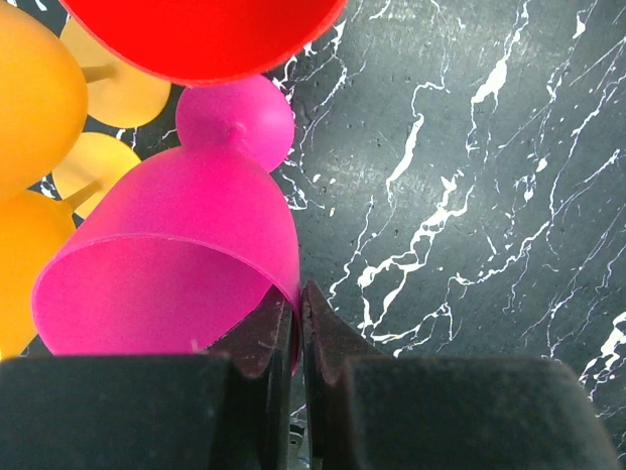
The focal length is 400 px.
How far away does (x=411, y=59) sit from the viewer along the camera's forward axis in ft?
0.804

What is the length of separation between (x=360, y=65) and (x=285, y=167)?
0.274ft

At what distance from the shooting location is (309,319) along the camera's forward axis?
0.330 feet

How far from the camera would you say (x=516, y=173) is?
275mm

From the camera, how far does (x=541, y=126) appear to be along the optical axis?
26.0cm

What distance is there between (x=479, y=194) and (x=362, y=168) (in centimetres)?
8.6

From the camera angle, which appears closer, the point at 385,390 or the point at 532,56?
the point at 385,390

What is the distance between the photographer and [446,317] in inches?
13.11

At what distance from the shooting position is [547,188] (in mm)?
278

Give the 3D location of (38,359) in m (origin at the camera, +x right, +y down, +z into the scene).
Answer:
(-0.023, 0.011, 0.033)

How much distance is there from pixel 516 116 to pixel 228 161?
8.15 inches

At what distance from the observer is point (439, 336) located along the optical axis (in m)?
0.343

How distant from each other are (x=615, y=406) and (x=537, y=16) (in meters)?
0.353

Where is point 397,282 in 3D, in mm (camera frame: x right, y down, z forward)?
(68, 39, 320)

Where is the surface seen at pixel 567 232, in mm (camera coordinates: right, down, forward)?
(187, -2, 293)

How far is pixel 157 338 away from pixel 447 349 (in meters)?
0.274

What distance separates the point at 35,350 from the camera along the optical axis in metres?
0.376

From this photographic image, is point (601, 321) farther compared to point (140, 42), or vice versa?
point (601, 321)

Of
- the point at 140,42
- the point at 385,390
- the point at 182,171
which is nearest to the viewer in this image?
the point at 385,390

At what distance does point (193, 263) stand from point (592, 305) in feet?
1.041

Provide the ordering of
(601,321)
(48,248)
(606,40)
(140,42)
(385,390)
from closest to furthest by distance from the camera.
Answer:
(385,390)
(140,42)
(48,248)
(606,40)
(601,321)

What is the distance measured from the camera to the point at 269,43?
102mm

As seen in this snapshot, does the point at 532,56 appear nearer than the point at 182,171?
No
